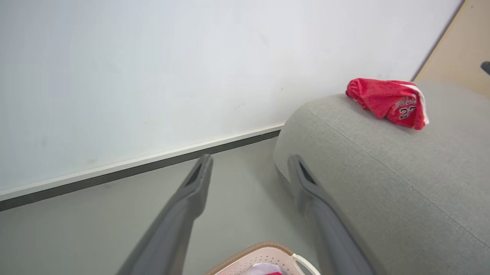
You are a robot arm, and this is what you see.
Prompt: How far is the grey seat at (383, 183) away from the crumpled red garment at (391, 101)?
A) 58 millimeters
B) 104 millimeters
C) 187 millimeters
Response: C

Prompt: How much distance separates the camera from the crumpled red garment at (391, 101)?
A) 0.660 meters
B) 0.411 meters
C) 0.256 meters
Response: B

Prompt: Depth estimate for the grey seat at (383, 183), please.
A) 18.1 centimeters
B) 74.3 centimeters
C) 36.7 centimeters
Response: C

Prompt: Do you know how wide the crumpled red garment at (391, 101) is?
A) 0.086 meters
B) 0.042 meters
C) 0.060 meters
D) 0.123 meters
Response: A

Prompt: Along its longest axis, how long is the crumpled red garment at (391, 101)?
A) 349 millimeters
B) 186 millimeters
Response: B

